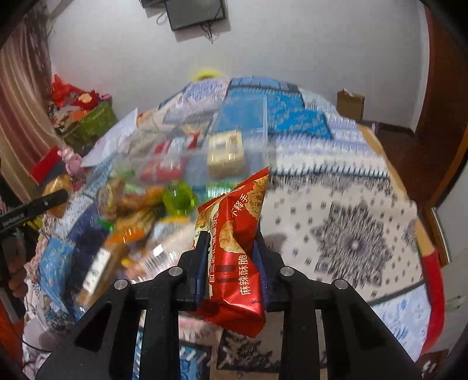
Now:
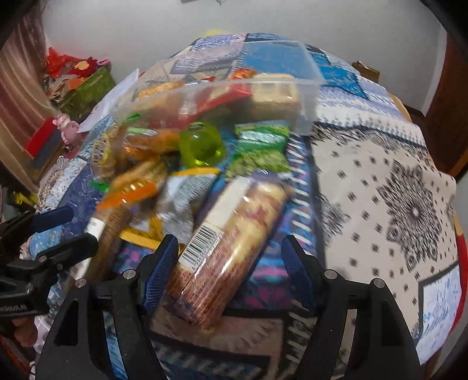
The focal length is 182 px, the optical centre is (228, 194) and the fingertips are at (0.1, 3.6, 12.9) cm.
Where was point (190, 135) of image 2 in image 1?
[169, 192]
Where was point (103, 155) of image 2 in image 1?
[107, 203]
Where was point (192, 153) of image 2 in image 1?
[172, 205]
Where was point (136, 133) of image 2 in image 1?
[130, 190]
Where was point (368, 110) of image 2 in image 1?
[326, 152]
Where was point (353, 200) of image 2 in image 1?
[284, 241]
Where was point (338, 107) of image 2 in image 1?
[296, 155]
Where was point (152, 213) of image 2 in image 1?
[144, 249]
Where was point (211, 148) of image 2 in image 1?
[186, 201]
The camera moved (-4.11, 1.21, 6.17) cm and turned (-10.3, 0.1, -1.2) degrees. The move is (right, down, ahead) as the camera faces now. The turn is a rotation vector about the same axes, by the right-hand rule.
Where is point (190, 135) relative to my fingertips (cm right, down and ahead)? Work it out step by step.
In image 1: (169, 192)
Lens distortion: too large to triangulate
Depth by eye: about 16.6 cm
Right of the camera: about -3.7 cm
Down from the camera: about -5.7 cm
Offset = (right, down, depth) - fingertips = (-3.7, -5.7, 16.6) - (0.1, 3.6, 12.9) = (-3.8, -9.3, 3.7) cm
Would closing now pinch that exact spot? no
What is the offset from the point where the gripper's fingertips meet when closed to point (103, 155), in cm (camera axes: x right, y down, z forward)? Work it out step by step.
In image 1: (107, 203)
Lens distortion: too large to triangulate
Depth by eye: about 16.8 cm
Right of the camera: about -14.3 cm
Down from the camera: about -4.4 cm
Offset = (right, down, depth) - fingertips = (-14.3, -4.4, 16.8) - (0.1, 3.6, 12.9) = (-14.4, -8.0, 3.9) cm
Would closing now pinch that exact spot? no
